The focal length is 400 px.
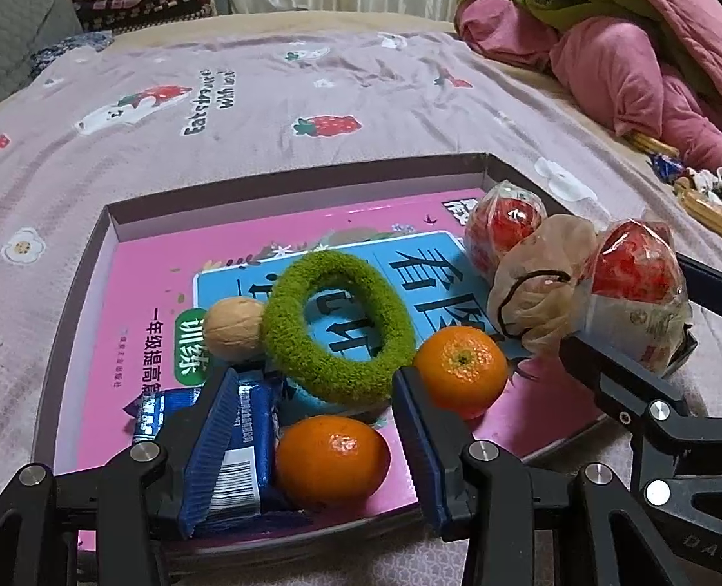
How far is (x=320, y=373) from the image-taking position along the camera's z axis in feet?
0.461

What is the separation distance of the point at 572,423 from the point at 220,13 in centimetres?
263.9

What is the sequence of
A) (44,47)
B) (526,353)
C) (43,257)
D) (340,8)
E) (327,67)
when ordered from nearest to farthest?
1. (526,353)
2. (43,257)
3. (327,67)
4. (44,47)
5. (340,8)

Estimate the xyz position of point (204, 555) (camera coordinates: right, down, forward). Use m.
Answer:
(-0.043, 0.077, 0.090)

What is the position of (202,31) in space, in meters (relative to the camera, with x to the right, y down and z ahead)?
(-0.458, -0.782, 0.933)

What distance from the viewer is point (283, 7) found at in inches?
80.60

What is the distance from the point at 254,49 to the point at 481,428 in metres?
0.738

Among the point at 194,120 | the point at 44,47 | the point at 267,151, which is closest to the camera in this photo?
the point at 267,151

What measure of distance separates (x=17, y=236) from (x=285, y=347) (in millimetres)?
255

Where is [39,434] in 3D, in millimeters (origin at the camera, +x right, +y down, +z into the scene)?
(-120, 57, 108)

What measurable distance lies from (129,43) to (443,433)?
4.528 feet

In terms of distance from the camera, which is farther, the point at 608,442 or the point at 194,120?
the point at 194,120

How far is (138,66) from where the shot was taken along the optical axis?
0.567 metres

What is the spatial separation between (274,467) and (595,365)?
0.373 feet

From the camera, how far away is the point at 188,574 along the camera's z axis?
0.108m

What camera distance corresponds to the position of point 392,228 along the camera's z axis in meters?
0.267

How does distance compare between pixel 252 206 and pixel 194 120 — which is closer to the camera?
pixel 252 206

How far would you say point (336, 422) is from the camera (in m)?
0.123

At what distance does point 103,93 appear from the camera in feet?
1.518

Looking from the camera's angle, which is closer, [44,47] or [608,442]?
[608,442]

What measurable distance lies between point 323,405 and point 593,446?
12.8 cm

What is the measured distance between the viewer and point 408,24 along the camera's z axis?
106.3cm

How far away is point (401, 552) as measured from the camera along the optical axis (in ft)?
0.407
